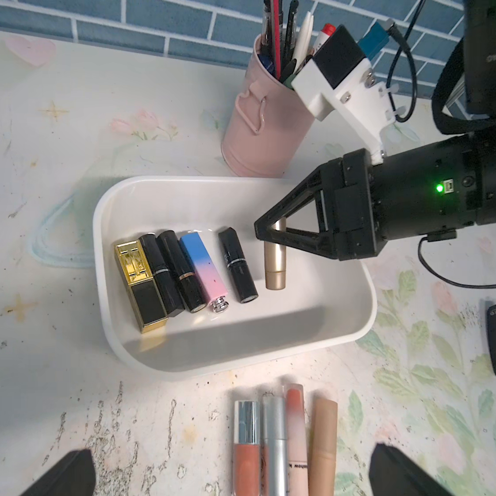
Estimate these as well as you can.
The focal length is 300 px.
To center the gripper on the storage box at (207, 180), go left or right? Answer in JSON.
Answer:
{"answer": "left"}
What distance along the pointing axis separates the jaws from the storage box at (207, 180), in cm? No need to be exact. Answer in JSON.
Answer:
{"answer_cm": 23}
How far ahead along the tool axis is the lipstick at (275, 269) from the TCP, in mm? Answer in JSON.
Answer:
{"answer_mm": 181}
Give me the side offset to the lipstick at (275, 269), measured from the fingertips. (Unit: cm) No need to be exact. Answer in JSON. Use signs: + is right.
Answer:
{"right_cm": 4}
